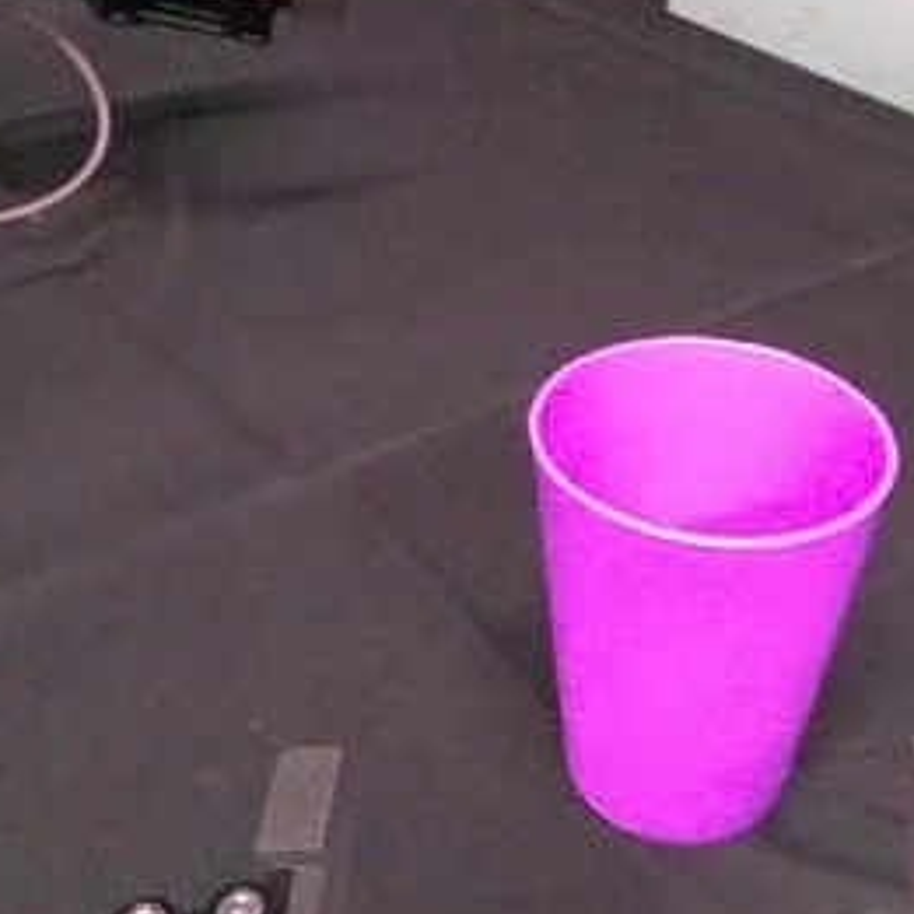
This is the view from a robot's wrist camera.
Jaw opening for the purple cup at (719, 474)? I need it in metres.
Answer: 0.054 m
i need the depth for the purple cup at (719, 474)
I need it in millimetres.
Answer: 277 mm
